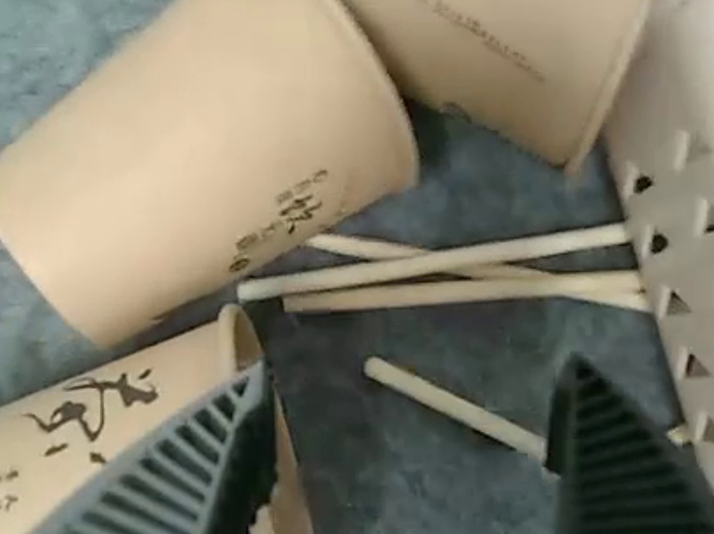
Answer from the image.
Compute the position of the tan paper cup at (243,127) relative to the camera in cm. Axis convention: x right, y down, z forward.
[-2.3, -2.4, 16.6]
